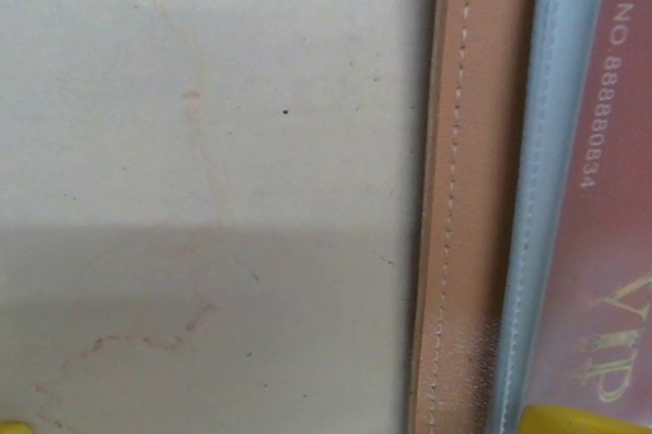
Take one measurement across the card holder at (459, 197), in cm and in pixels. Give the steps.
True size ≈ 1.6 cm
Opposite edges: (422, 208), (513, 217)
Size in pixels = √((513 − 422)² + (217 − 208)²) = 91 px
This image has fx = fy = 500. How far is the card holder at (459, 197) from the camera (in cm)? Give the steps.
Distance = focal length × true size / size in pixels = 500 × 1.6 / 91 = 8.8 cm
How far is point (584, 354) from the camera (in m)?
0.093
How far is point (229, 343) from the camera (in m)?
0.090
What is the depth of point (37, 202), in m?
0.076
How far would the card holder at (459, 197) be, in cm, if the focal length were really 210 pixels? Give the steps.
Distance = focal length × true size / size in pixels = 210 × 1.6 / 91 = 3.7 cm
